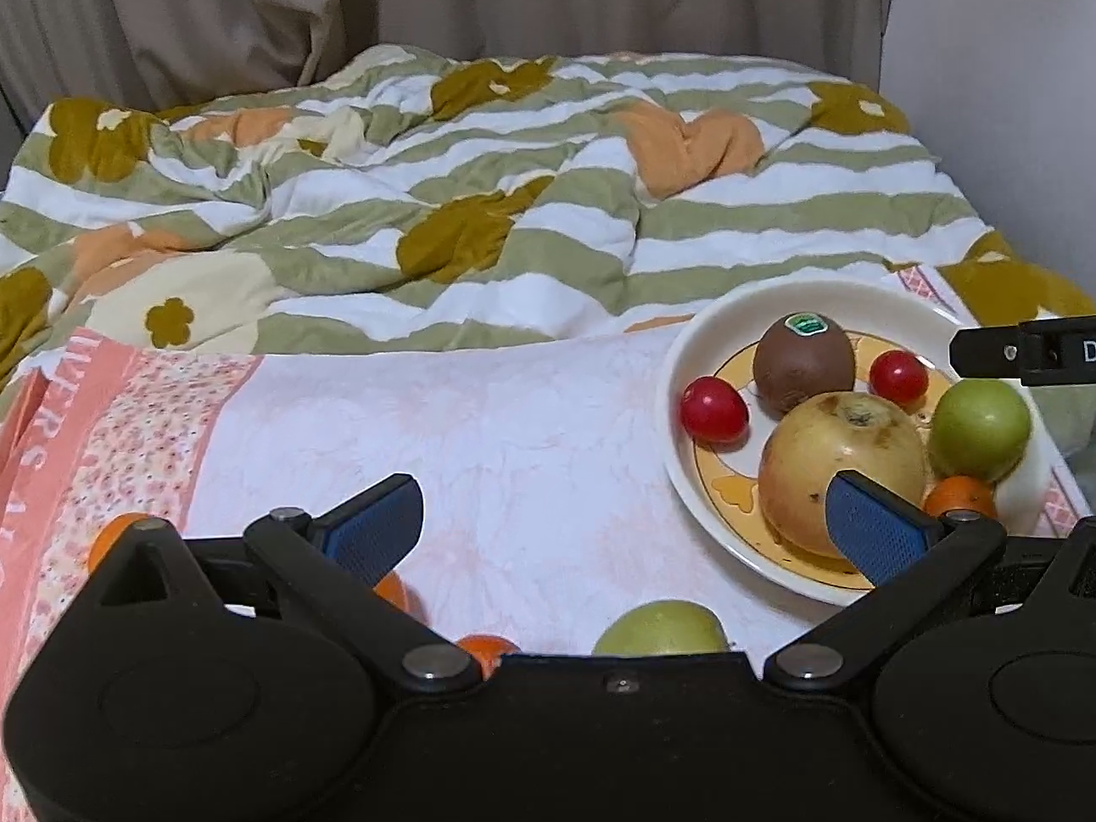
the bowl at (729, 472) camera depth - 29 centimeters.
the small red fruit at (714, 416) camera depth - 29 centimeters.
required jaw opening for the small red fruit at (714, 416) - 3 centimeters.
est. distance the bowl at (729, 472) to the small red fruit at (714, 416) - 3 centimeters.
